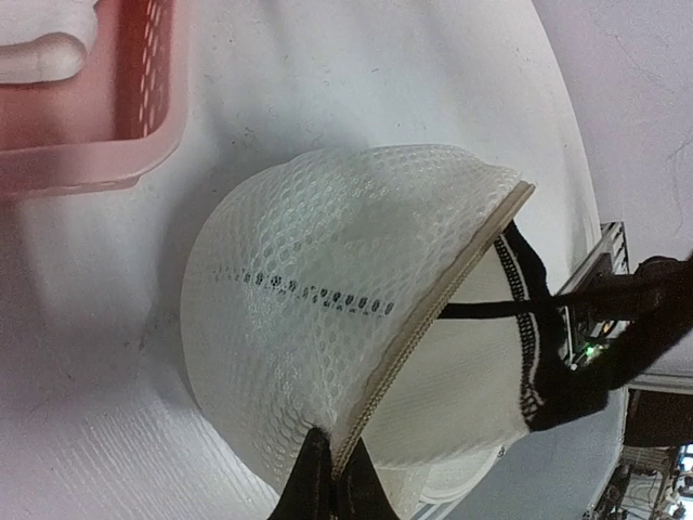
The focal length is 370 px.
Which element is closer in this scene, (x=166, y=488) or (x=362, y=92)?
(x=166, y=488)

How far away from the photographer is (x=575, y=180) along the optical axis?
437mm

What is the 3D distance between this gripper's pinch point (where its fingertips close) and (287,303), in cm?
4.4

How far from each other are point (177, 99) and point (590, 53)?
2.083ft

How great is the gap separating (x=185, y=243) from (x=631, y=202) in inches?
25.36

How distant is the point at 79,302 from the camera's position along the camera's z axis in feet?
0.453

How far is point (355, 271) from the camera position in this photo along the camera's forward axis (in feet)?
0.333

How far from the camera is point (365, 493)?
2.45 inches

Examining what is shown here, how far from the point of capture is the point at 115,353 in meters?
0.145

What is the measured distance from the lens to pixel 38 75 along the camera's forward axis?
0.104 metres

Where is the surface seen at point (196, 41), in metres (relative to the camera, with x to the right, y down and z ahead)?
(-0.078, -0.118, 0.172)

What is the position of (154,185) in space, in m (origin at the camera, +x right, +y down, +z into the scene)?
(-0.087, -0.033, 0.160)

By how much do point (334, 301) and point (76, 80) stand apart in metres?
0.164

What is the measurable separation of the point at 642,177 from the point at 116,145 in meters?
0.666

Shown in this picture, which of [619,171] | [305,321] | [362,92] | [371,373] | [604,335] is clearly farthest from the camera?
[619,171]

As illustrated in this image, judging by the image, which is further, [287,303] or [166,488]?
[166,488]

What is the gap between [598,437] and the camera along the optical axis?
0.482 m

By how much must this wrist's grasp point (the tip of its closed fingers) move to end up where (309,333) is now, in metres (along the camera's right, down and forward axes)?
(-0.007, -0.031, 0.009)

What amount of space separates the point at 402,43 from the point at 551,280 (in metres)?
0.295

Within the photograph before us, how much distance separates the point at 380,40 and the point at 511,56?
223 mm

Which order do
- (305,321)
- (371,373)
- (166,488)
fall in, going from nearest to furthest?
(371,373) → (305,321) → (166,488)

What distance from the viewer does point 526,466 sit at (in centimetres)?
32.5

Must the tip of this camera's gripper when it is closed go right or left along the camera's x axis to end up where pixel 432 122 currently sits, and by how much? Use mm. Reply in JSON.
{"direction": "right", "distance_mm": 75}

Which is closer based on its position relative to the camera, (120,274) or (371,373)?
(371,373)

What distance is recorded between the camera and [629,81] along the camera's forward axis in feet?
1.337

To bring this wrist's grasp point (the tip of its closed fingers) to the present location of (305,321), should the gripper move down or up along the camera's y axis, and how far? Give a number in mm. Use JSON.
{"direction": "up", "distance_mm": 33}

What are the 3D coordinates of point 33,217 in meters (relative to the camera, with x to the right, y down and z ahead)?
(-0.137, -0.017, 0.127)
